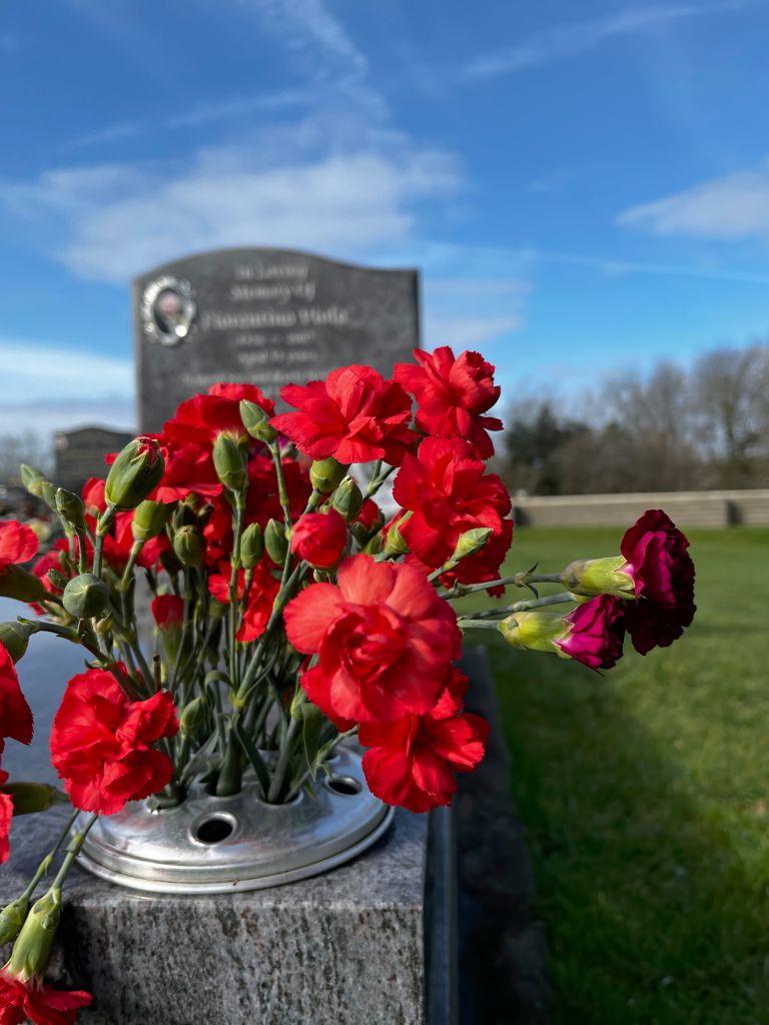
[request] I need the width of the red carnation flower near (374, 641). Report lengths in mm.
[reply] ~54 mm.
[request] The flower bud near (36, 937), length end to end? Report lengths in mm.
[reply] ~38 mm.
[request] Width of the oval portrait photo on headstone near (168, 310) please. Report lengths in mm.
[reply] ~118 mm.
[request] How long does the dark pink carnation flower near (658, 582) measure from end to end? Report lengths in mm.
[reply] ~48 mm.
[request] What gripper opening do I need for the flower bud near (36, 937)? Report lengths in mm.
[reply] ~13 mm.
